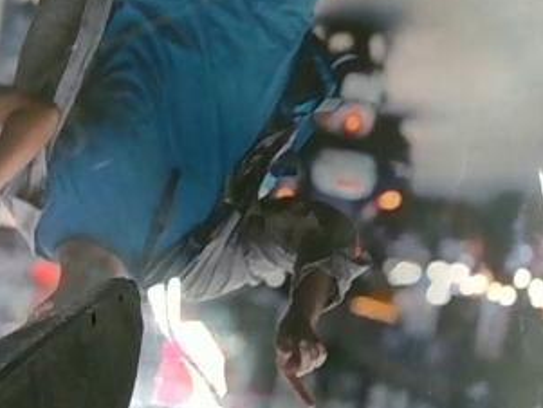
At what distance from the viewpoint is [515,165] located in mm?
311

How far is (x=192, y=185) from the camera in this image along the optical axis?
0.312m

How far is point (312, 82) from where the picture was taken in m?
0.311

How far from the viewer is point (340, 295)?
0.313m

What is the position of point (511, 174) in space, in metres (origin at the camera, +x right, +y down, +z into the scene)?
(0.099, -0.012, 0.311)

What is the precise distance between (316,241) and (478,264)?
0.067 meters

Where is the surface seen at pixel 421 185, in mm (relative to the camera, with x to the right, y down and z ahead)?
(61, -8, 312)

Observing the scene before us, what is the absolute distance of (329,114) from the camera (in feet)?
1.021

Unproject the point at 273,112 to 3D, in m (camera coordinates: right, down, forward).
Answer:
(0.002, -0.036, 0.311)

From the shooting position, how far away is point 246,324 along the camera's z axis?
1.026ft

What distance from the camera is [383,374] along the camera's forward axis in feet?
1.030

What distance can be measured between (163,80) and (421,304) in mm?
135

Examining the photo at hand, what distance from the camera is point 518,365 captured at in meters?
0.313

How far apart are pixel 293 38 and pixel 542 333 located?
157mm

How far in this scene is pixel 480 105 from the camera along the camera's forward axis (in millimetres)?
311

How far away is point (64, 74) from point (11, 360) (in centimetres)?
22.3

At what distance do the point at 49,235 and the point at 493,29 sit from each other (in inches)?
7.62

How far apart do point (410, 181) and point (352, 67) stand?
51 millimetres
